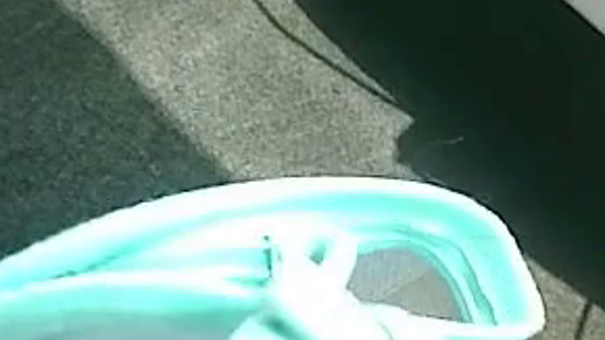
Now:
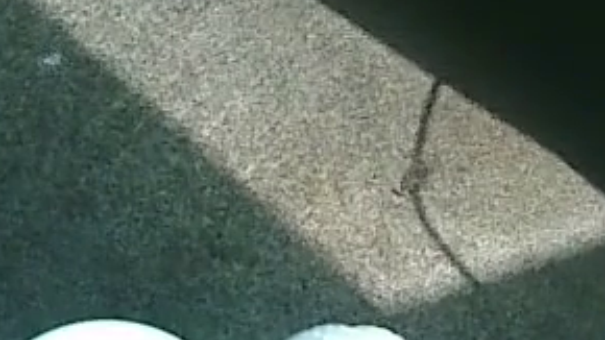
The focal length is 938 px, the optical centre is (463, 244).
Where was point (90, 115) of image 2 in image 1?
hidden
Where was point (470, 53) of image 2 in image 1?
out of view
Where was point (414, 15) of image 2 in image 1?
[570, 247]
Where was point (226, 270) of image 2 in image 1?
out of view
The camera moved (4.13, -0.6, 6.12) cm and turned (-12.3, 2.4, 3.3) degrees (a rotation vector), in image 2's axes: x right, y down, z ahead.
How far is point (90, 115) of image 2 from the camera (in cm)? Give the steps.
Match in image 1: hidden, so can't triangulate
Depth by eye ≈ 27.6 cm
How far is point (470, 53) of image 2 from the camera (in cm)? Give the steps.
Match in image 1: out of view, so can't triangulate
Depth by eye ≈ 31.2 cm
